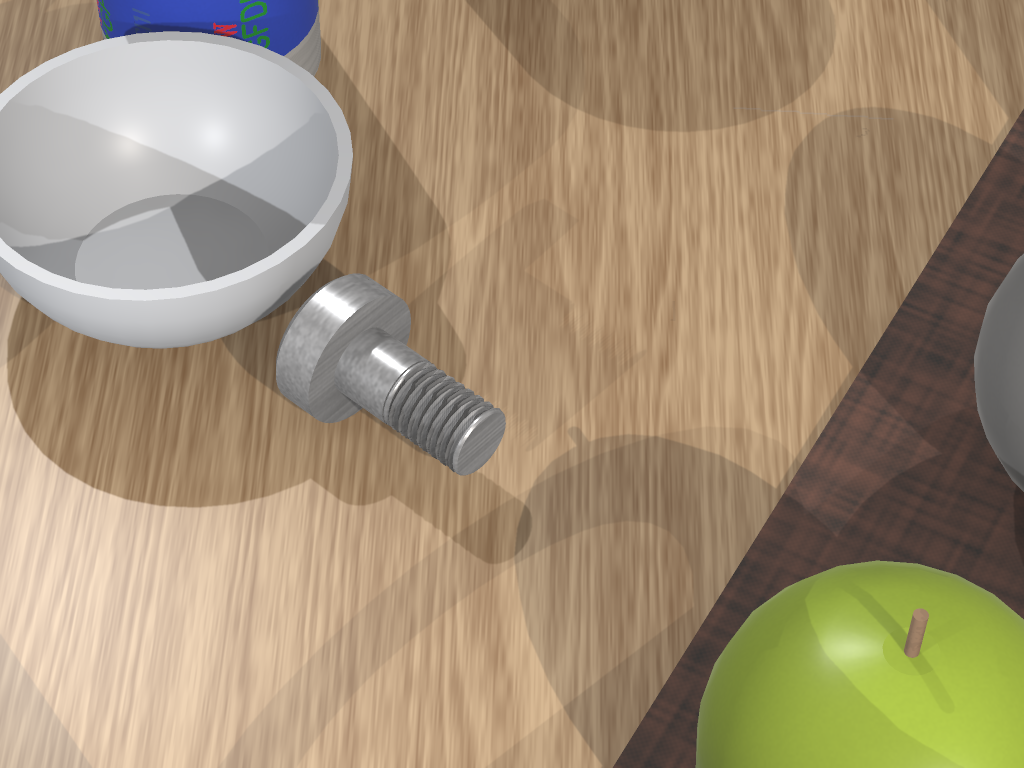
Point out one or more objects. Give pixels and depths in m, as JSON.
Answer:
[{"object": "bowl", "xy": [168, 186], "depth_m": 0.516}]

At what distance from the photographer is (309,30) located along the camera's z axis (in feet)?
1.762

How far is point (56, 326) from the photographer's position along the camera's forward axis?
495 mm

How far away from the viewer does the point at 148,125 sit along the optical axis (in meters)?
0.514

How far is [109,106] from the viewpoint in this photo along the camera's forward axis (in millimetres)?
510

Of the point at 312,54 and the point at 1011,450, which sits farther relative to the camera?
the point at 312,54

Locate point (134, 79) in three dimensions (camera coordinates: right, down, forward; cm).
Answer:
(-8.4, -6.8, 50.9)

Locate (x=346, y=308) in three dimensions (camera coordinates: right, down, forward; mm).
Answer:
(-33, -15, 458)

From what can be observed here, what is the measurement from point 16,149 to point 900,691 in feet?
0.780

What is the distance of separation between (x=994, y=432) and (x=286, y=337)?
0.464 feet

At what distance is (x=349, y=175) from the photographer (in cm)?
47.6

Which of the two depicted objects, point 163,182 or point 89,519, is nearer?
point 89,519

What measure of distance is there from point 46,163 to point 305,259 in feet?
0.244

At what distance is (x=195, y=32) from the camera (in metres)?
0.506

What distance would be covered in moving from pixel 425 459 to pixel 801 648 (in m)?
0.122

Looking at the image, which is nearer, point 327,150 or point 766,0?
point 327,150

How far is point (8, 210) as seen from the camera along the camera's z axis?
491 mm

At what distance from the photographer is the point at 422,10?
56.6cm
